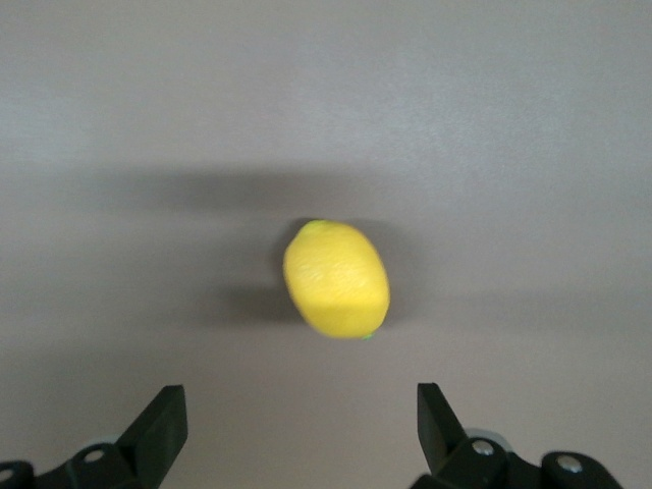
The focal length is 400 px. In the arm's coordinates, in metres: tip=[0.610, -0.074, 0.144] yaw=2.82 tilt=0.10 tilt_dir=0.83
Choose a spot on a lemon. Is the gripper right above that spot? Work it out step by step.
Lemon: pixel (337, 278)
Where the gripper would land: (315, 312)
Error right in the picture ≈ 0.014 m
Error up in the picture ≈ 0.024 m
Picture right, in the arm's axes = (cos(yaw), sin(yaw)) = (cos(2.82), sin(2.82)) = (-0.949, 0.316)
Picture up, in the arm's axes = (-sin(yaw), cos(yaw)) = (-0.316, -0.949)
Move = error right × picture right + error up × picture up = 0.014 × (-0.949, 0.316) + 0.024 × (-0.316, -0.949) = (-0.021, -0.018) m
Goal = tip + move = (0.610, -0.074) + (-0.021, -0.018) = (0.589, -0.092) m
Distance to move = √((-0.021)² + (-0.018)²) = 0.028 m
Lined up (within 0.02 m)? 0.028 ≥ 0.02, so no
